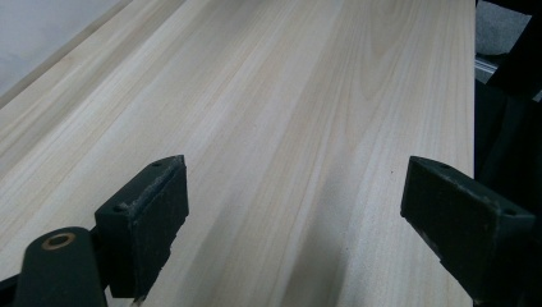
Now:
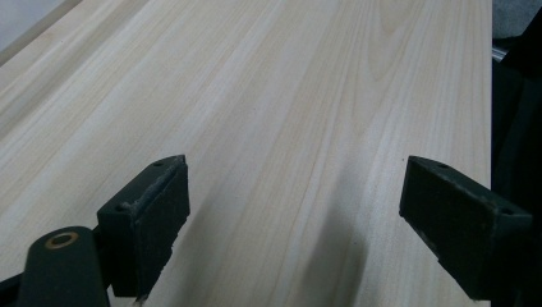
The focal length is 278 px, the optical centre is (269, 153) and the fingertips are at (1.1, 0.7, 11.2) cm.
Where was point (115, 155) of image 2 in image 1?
[129, 167]
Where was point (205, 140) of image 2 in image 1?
[210, 153]
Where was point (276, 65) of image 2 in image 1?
[275, 85]
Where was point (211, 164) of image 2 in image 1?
[216, 176]
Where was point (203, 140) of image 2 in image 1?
[209, 153]
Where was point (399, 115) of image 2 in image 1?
[388, 131]
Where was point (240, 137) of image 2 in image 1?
[242, 151]
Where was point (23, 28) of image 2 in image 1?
[48, 53]
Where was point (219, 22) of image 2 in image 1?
[223, 46]
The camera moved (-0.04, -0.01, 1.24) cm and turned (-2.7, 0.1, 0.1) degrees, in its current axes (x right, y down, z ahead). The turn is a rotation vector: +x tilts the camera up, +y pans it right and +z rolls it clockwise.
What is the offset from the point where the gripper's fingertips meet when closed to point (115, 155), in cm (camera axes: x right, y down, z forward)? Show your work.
Same point in image 1: (129, 167)
Lens distortion: small
Corrected for the turn = (129, 167) rotated by (2.7, -0.1, -0.1) degrees = (129, 154)
Disparity in x = 129 - 115 = 14 px
Pixels from centre = 129 - 269 = -140 px
Depth = (focal length * move right - pixels from centre * move ahead) / disparity = (278 * (-0.04) - (-140) * 1.24) / 14 = (-11.12 - (-173.6)) / 14 = 162.48 / 14 = 11.6 cm
Right of the camera = (x - centre x) * depth / focal length = (115 - 269) * 11.6 / 278 = -6.4 cm
Down from the camera = (y - centre y) * depth / focal length = (155 - 153) * 11.6 / 278 = 0.1 cm
From the fingertips = (right, down, depth) - fingertips = (-6.4, 0.1, 11.6) - (1.1, 0.7, 11.2) = (-7.5, -0.6, 0.4) cm
Would closing now pinch that exact spot? no
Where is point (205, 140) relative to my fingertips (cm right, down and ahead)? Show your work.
Same point in image 1: (210, 153)
Lens distortion: small
Corrected for the turn = (210, 153) rotated by (2.7, -0.1, -0.1) degrees = (209, 140)
Disparity in x = 209 - 205 = 4 px, too small to triangulate
Depth ~ 12.9 cm
Right of the camera = (x - centre x) * depth / focal length = (205 - 269) * 12.9 / 278 = -3.0 cm
Down from the camera = (y - centre y) * depth / focal length = (140 - 153) * 12.9 / 278 = -0.6 cm
From the fingertips = (right, down, depth) - fingertips = (-3.0, -0.6, 12.9) - (1.1, 0.7, 11.2) = (-4.1, -1.3, 1.7) cm
Would closing now pinch that exact spot? no
